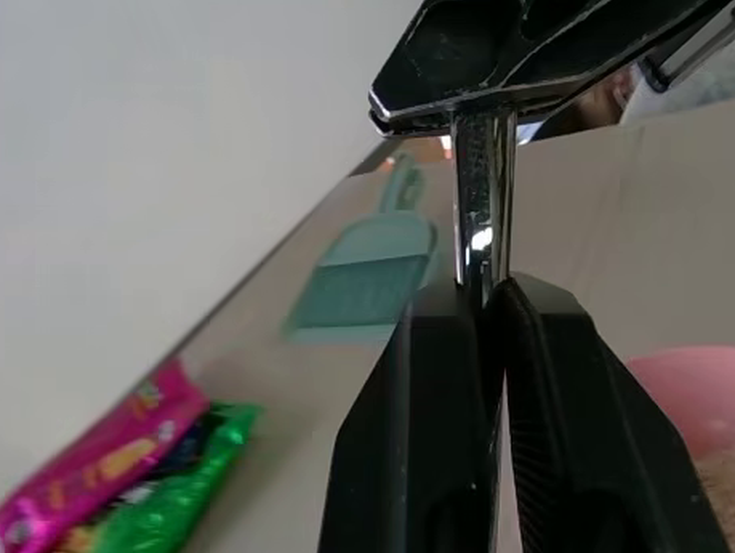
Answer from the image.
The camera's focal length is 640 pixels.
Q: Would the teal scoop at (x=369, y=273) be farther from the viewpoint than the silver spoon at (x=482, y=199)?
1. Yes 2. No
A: 1.
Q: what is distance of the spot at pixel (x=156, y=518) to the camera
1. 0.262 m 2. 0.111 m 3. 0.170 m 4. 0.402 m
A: 4.
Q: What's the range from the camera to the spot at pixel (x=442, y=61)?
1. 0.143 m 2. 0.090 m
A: 2.
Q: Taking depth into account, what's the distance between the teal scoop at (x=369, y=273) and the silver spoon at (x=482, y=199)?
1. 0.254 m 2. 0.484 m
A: 2.
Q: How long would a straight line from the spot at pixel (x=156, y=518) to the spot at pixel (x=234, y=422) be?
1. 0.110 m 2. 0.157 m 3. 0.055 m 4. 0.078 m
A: 4.
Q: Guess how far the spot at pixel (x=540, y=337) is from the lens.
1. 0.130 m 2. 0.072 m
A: 2.
